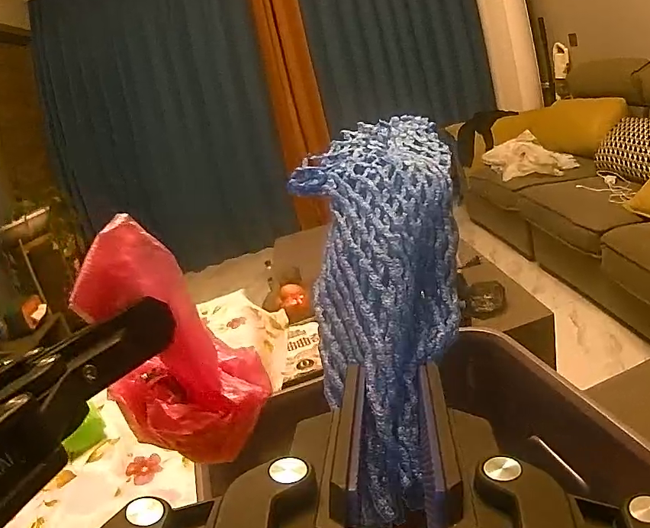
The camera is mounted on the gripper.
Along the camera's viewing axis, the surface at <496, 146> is 2441 mm out.
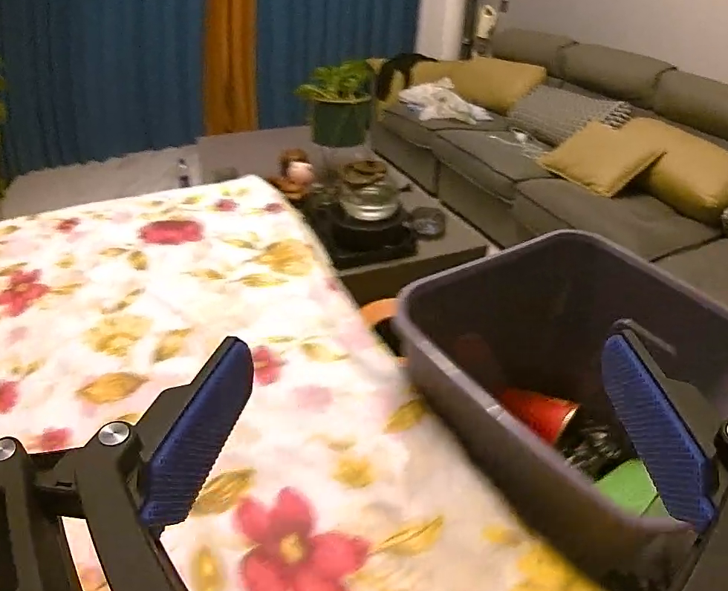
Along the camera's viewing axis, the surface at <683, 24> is 1470 mm out.
